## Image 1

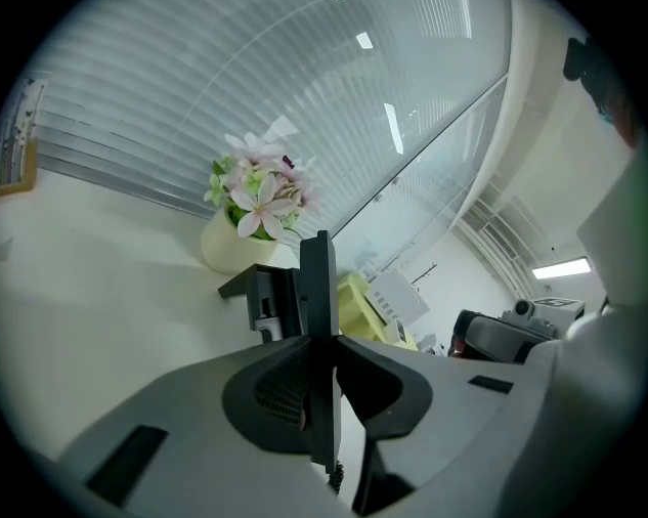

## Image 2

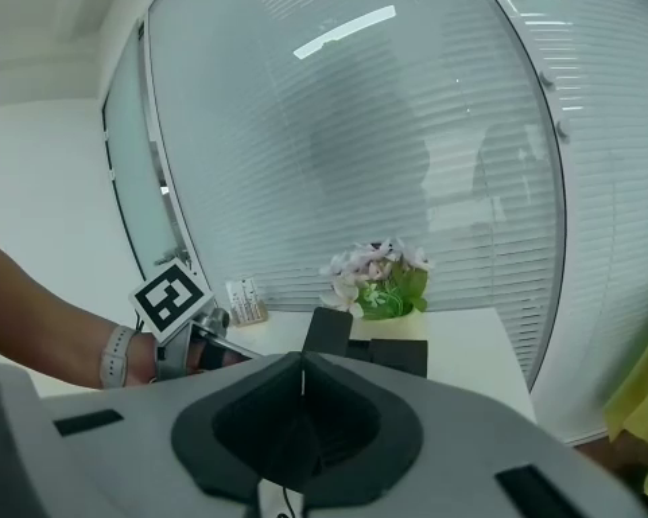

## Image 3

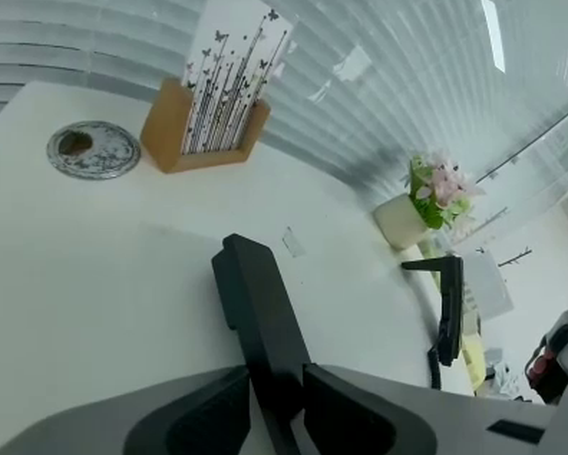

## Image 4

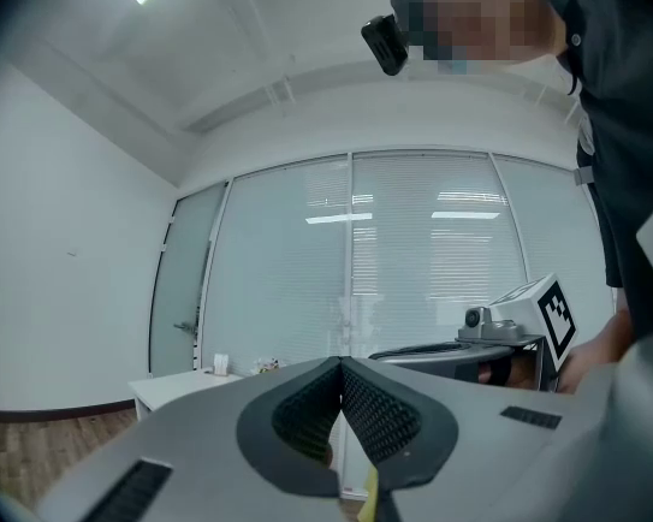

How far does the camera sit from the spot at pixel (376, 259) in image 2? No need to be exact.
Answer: Roughly 34 cm.
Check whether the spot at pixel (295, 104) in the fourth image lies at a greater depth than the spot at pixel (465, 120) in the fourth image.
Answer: yes
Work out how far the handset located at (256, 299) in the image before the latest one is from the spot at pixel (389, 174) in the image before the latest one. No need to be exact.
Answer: The distance is about 50 cm.
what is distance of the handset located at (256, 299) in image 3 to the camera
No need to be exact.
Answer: 10 cm, roughly.
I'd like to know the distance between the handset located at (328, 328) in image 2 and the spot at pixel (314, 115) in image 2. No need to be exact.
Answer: ~44 cm
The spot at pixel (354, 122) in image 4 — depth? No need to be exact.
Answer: About 135 cm from the camera.
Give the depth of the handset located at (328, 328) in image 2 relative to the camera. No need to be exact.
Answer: The handset located at (328, 328) in image 2 sits about 23 cm away.
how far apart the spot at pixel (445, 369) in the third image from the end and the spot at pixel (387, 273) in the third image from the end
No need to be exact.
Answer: Around 19 cm.
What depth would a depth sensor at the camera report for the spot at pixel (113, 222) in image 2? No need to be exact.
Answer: The depth is 102 cm.
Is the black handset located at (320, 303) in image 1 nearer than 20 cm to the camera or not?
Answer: yes
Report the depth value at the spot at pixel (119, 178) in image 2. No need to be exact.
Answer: It's about 92 cm away.
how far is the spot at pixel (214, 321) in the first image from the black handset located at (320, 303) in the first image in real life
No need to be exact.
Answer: Around 15 cm, point to point.
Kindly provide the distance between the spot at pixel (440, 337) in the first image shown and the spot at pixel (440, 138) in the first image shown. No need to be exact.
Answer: Around 367 cm.
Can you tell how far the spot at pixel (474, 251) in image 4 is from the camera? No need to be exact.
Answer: 84 cm from the camera.
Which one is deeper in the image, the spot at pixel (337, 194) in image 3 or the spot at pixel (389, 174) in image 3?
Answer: The spot at pixel (389, 174) in image 3 is farther.
